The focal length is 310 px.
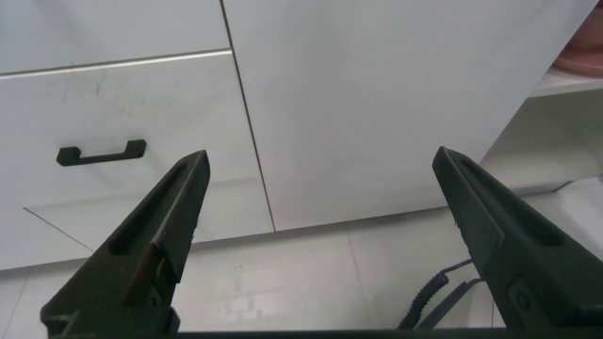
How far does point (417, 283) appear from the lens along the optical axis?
0.698 metres

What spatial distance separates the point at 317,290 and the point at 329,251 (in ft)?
0.312

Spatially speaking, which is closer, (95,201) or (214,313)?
(95,201)

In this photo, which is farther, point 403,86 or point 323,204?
point 323,204

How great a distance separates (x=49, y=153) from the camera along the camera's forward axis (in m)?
0.379

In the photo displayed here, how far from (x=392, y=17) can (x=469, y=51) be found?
11.8 cm

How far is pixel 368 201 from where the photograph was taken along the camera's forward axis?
62.6cm

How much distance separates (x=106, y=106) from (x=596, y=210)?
3.733 feet

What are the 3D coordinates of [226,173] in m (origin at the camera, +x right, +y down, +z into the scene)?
(-0.112, -0.001, 0.469)

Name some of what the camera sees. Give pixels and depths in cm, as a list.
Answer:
- tiled floor (311, 282): 70.0 cm

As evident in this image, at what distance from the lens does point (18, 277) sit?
2.336ft

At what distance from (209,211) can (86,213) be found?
0.643ft

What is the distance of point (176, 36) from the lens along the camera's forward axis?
28.5 centimetres

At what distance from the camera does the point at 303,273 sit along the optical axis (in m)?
0.713

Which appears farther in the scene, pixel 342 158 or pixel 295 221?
pixel 295 221

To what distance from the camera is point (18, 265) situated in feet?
2.021

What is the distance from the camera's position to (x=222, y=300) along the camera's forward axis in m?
0.680

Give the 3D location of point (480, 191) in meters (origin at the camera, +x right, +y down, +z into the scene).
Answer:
(0.060, 0.006, 0.100)
